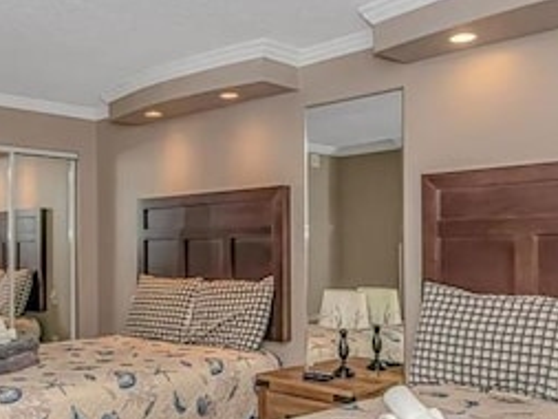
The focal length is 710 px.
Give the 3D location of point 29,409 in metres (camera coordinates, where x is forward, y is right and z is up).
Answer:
(2.83, -1.04, -0.83)

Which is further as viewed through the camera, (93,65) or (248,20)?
(93,65)

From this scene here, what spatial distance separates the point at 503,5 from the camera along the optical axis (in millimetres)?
3036

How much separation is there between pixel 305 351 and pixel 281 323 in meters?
0.22

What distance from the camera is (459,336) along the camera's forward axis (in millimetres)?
3132

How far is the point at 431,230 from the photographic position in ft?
11.8

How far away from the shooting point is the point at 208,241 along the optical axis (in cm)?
468

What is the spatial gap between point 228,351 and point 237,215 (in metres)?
0.89

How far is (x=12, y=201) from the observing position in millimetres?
5094

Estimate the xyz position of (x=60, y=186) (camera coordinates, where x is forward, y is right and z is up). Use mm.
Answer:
(5417, -1732, 183)

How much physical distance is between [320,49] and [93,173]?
236 centimetres

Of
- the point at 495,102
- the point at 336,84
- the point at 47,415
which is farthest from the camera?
the point at 336,84

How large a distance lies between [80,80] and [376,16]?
2.14 meters

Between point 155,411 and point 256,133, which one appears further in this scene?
point 256,133

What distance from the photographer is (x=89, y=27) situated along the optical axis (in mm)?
3571

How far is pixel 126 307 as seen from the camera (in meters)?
5.28

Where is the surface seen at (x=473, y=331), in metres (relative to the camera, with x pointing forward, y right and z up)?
(3.11, 0.79, -0.51)

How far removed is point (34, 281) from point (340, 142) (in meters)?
2.65

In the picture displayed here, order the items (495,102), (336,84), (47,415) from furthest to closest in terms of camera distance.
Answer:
1. (336,84)
2. (495,102)
3. (47,415)

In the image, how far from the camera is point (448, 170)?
3586 millimetres

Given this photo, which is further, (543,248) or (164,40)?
(164,40)

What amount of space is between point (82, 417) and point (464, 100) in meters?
2.31

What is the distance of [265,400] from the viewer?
11.6 ft
